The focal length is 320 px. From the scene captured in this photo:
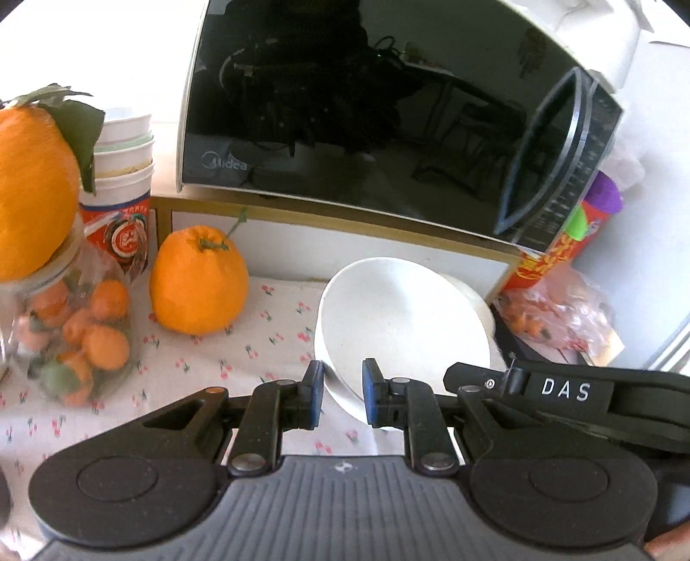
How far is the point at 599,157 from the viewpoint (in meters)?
0.271

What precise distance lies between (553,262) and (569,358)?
0.211m

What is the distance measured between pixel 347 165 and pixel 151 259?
0.230 meters

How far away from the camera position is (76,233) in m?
0.154

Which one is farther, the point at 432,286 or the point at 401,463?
the point at 432,286

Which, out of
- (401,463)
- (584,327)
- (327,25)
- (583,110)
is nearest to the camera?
(401,463)

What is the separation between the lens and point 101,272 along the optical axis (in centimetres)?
19.0

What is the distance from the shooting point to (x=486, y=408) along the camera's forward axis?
87 millimetres

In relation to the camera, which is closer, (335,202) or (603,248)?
(335,202)

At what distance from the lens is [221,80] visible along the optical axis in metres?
0.188

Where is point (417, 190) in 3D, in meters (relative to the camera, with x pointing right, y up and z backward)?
(0.071, 0.098, -0.290)

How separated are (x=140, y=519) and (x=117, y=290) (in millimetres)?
223

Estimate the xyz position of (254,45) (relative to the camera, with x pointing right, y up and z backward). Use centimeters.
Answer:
(-6.4, 17.9, -17.5)

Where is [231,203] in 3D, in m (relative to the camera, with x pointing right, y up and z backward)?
(-0.117, 0.094, -0.313)

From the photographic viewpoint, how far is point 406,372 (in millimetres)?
198

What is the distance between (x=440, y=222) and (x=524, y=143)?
5.05 inches

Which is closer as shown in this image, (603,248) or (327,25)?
(327,25)

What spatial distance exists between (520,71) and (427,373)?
275 millimetres

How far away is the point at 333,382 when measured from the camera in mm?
151

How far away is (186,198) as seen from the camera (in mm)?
298

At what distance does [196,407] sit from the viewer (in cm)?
8.4

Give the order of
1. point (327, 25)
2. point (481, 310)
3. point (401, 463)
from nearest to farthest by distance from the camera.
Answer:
point (401, 463)
point (327, 25)
point (481, 310)

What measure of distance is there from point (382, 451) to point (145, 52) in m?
0.548
